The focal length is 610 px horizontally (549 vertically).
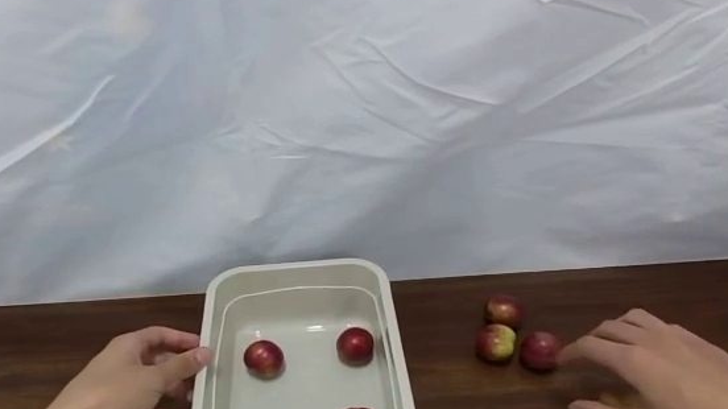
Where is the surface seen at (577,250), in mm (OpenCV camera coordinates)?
(216, 53, 637)

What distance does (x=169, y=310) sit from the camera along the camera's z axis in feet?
2.400

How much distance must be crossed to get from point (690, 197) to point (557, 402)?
23.2 centimetres

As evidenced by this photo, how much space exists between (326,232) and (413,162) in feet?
0.391

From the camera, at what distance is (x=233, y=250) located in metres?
0.590

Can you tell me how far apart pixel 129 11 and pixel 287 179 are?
0.191m

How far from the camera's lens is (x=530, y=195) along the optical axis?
0.574 meters

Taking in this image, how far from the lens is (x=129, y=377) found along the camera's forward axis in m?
0.390

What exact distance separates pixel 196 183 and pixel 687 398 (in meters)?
0.420

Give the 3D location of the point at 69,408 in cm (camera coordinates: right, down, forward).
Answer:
(-18.5, 14.2, 36.0)

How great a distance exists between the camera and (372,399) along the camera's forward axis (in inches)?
20.41

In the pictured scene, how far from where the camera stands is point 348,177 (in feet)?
1.726

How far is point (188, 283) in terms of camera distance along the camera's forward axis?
616mm

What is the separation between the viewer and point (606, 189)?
568 millimetres

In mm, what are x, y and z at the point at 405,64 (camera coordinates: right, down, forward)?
(29, -111, 459)

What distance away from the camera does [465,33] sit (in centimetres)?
43.4
